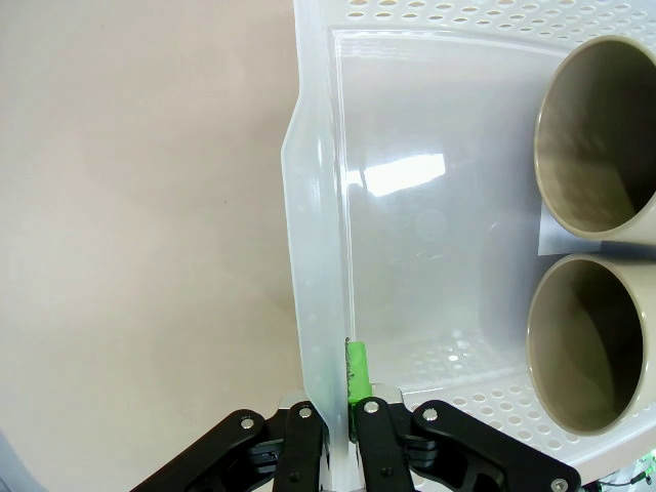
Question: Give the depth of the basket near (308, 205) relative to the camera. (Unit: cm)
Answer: roughly 9.3cm

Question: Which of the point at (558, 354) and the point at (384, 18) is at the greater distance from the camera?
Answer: the point at (558, 354)

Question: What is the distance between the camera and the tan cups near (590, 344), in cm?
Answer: roughly 17.0cm

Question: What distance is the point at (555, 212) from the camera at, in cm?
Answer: roughly 14.4cm

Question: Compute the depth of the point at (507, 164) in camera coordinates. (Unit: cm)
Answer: roughly 16.7cm

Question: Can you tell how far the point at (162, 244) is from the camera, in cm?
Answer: roughly 20.6cm

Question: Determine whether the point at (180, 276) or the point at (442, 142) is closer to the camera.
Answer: the point at (442, 142)

